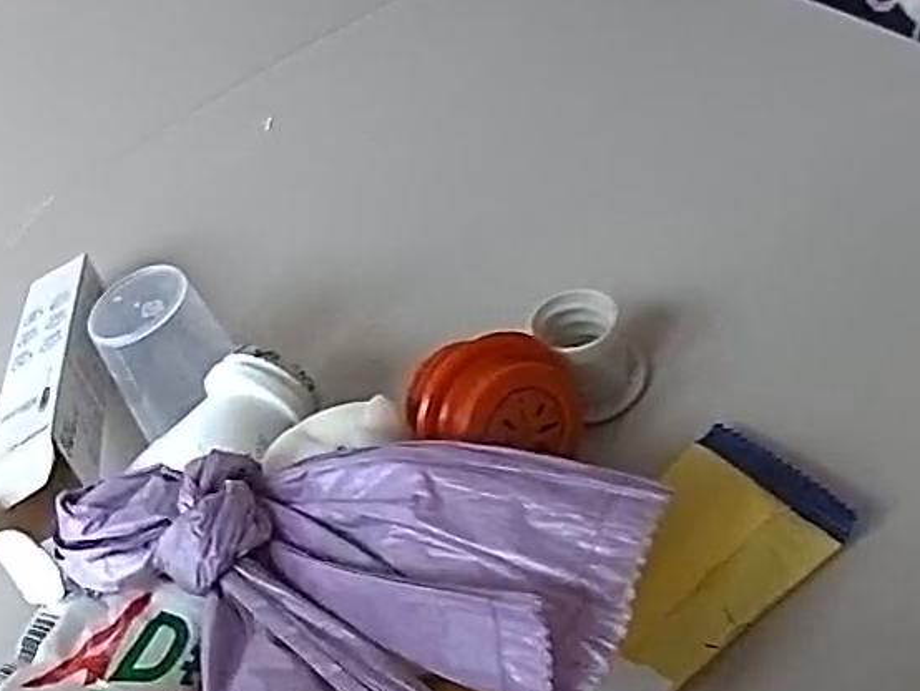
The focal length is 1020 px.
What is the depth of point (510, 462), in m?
0.203
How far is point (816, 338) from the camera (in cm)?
27.9
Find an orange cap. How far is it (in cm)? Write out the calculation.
Location: (500, 389)
Opposite edges: (412, 376), (580, 399)
Apparent span = √((580 - 412)² + (399 - 376)²) = 170 px
Real span ≈ 4.2 cm
Depth = focal length · real span / apparent span = 1020 · 4.2 / 170 = 25.2 cm
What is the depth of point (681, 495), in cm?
24.6
